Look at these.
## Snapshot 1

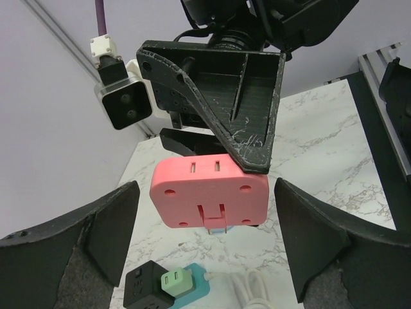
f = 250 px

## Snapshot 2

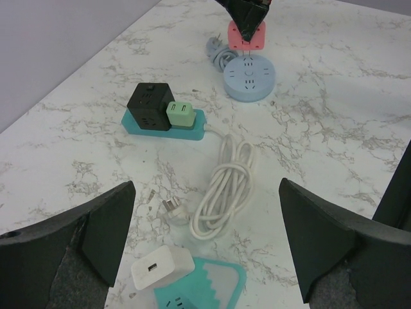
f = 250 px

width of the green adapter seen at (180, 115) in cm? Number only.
4.8

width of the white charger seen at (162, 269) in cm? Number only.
3.2

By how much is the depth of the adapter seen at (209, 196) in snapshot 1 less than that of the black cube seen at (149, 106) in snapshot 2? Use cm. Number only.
26.8

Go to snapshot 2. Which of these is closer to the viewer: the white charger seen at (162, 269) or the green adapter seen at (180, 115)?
white charger

